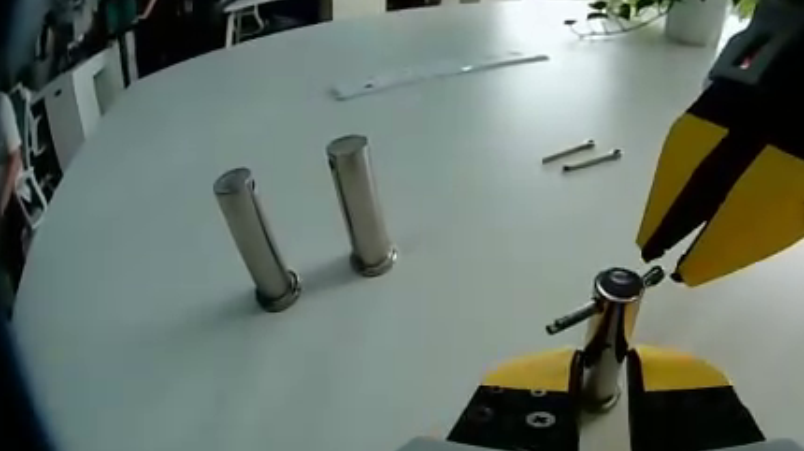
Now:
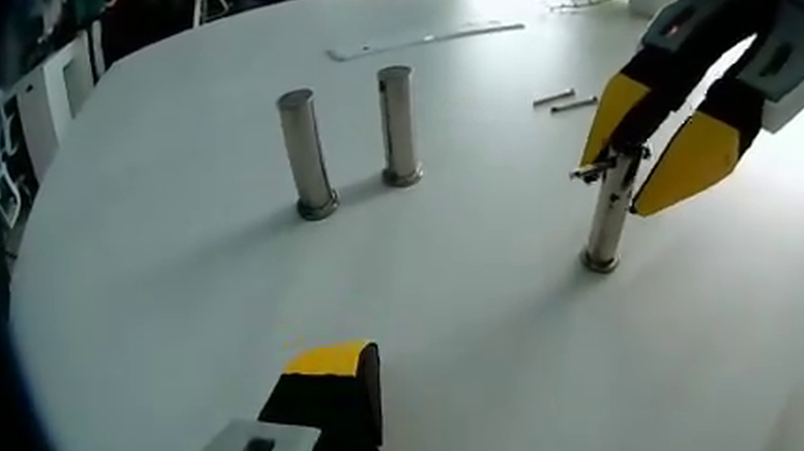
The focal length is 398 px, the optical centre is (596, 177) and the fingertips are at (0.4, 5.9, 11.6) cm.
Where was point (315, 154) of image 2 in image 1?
[262, 240]
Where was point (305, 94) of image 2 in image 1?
[242, 174]
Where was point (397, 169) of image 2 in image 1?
[363, 255]
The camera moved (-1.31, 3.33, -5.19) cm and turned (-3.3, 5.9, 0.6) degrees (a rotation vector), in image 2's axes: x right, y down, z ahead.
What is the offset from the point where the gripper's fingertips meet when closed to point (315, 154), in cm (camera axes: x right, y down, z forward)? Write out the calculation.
Same point in image 1: (262, 240)
Lens distortion: too large to triangulate
Depth ≈ 16.1 cm
Right of the camera ≈ -14.0 cm
Down from the camera ≈ -1.1 cm
Offset = (right, down, depth) - fingertips = (-14.0, -1.1, 16.1) - (0.4, 5.9, 11.6) = (-14.4, -7.0, 4.5) cm
If I closed now, would that point be between the fingertips? no
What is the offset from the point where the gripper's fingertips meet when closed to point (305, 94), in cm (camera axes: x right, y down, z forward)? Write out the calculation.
Same point in image 1: (242, 174)
Lens distortion: too large to triangulate
Depth ≈ 14.9 cm
Right of the camera ≈ -13.9 cm
Down from the camera ≈ -3.9 cm
Offset = (right, down, depth) - fingertips = (-13.9, -3.9, 14.9) - (0.4, 5.9, 11.6) = (-14.3, -9.8, 3.3) cm
If I closed now, would that point be between the fingertips? no
